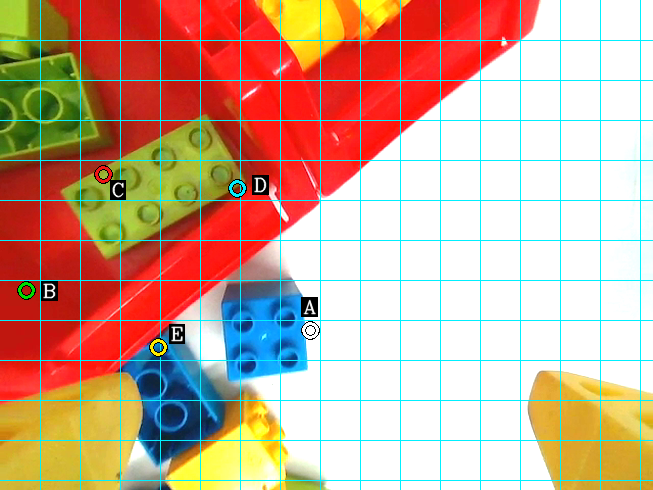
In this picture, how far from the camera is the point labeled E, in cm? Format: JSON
{"value_cm": 16.3}
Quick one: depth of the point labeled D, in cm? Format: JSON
{"value_cm": 16.6}
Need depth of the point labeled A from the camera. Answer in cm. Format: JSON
{"value_cm": 19.8}
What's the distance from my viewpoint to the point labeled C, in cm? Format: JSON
{"value_cm": 15.2}
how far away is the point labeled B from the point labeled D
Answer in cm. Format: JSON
{"value_cm": 8.7}
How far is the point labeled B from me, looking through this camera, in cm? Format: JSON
{"value_cm": 14.8}
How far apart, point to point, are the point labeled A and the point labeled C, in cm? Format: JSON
{"value_cm": 11.4}
